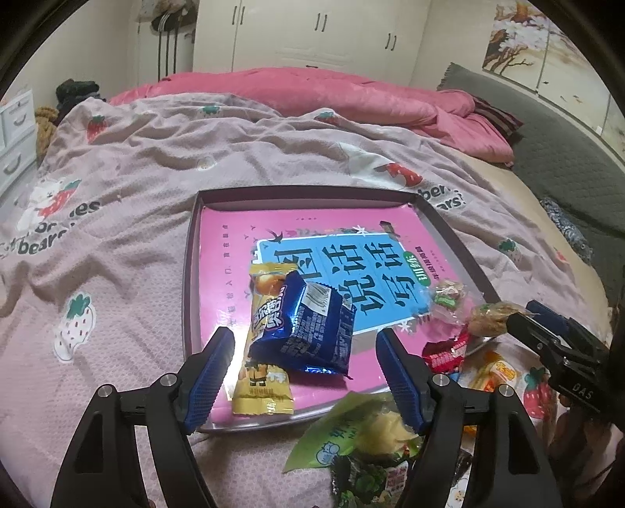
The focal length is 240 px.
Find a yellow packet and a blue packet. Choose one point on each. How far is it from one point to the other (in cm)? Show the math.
Yellow packet: at (262, 363), depth ≈ 14.3 cm
Blue packet: at (308, 326), depth ≈ 14.9 cm
Gap in the image plane ≈ 3.8 cm
Depth gap = 14.9 - 14.3 = 0.6 cm
Total distance = √(gap in the image plane² + depth gap²) = √(3.8² + 0.6²) = 3.8 cm
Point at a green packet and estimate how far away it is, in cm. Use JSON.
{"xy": [351, 430], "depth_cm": 12.7}
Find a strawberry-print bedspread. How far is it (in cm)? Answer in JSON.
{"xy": [116, 218], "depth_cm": 20.8}
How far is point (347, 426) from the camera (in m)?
0.127
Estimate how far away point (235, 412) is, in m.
0.131
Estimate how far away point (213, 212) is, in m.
0.246
